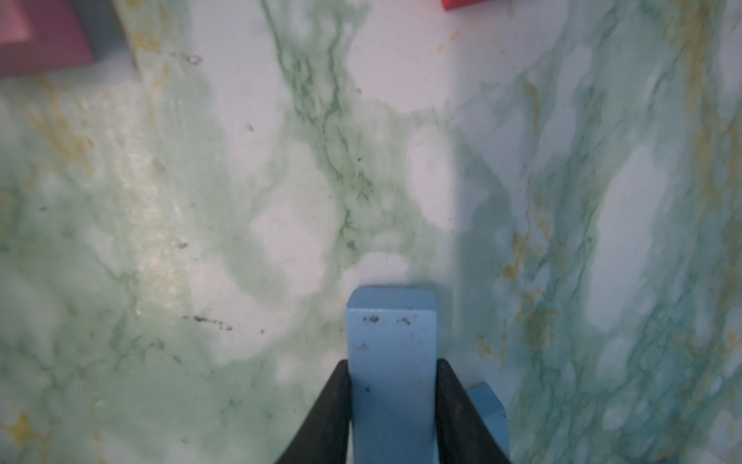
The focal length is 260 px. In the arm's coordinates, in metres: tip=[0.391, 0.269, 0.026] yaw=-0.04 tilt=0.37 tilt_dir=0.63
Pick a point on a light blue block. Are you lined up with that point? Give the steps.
Light blue block: pixel (390, 314)
Going straight down, the gripper lands at: (387, 374)
Offset right in the image ≈ -0.002 m
Offset up in the image ≈ 0.030 m
Image right, in the arm's axes = (cos(yaw), sin(yaw)) = (cos(-0.04), sin(-0.04)) = (0.999, -0.040)
Image up, in the arm's axes = (-sin(yaw), cos(yaw)) = (0.040, 0.999)
Move = offset right × image right + offset up × image up = -0.002 × (0.999, -0.040) + 0.030 × (0.040, 0.999) = (-0.001, 0.030) m
Target = tip + move = (0.391, 0.269) + (-0.001, 0.030) = (0.390, 0.299) m
Length of the move = √((-0.001)² + 0.030²) = 0.030 m
Lined up (within 0.02 m)? 0.030 ≥ 0.02, so no
